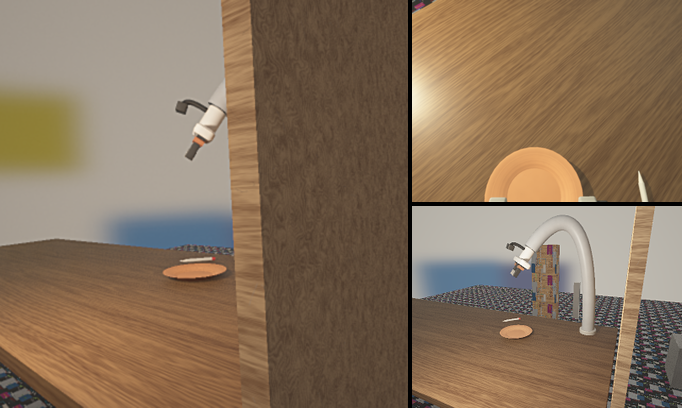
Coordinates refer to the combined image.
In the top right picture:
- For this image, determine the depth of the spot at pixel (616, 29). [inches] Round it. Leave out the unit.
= 22
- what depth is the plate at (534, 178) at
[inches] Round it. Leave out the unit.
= 16
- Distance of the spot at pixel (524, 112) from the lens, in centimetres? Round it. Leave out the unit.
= 45
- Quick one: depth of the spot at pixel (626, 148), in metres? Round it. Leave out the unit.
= 0.45
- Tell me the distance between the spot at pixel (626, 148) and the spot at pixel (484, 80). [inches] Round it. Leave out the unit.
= 13
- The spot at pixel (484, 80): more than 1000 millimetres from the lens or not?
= no
